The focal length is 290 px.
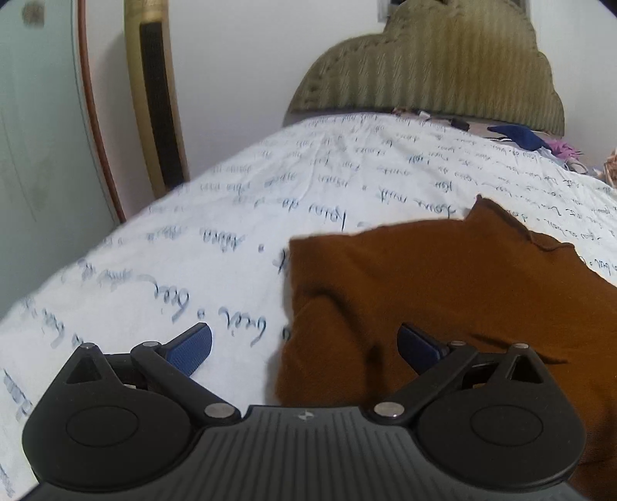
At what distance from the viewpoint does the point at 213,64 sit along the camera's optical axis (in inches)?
31.61

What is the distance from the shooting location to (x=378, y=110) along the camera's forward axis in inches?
40.67

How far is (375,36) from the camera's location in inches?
33.66

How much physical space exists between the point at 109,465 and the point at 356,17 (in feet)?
4.11

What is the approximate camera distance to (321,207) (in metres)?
0.28

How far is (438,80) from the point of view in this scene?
1.00 m

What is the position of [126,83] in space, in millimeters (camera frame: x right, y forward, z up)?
(-611, 712, 594)

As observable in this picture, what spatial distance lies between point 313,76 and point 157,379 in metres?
1.08

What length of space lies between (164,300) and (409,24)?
1265 mm

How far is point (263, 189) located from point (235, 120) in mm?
790

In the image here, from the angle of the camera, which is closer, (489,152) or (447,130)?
(489,152)

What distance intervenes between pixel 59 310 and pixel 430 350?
256 millimetres

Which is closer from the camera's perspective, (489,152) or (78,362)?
(78,362)

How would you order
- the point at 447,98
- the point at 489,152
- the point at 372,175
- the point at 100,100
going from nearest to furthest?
the point at 372,175
the point at 489,152
the point at 100,100
the point at 447,98

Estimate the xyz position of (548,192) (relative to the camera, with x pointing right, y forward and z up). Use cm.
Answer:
(45.1, 38.3, 11.9)

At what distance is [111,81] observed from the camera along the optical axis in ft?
2.25

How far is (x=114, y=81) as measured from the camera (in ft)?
2.27

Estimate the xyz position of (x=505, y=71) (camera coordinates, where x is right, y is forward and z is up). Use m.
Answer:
(1.070, 1.015, 0.989)

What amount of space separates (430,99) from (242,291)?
4.129ft

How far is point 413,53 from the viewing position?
2.963ft

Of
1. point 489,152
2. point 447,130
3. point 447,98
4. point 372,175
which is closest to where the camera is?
point 372,175

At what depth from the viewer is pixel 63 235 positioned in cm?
57.8

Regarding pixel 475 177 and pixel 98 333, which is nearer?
pixel 98 333
